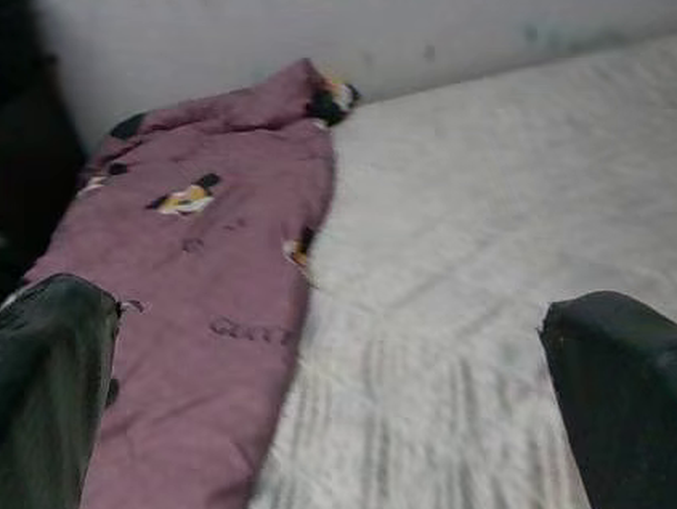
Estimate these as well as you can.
Along the camera's viewing axis, the surface at (276, 233) is 35 in out.
For the surface at (642, 411) versus the surface at (169, 207), the deeper object is the surface at (169, 207).
In this image, the depth of the surface at (475, 325) is roughly 27 in.
The camera sees the surface at (141, 140) at a depth of 53 in.
The z-distance from the camera to the surface at (466, 124) is 44 in.
The distance from the camera to the surface at (586, 326) is 4 in.
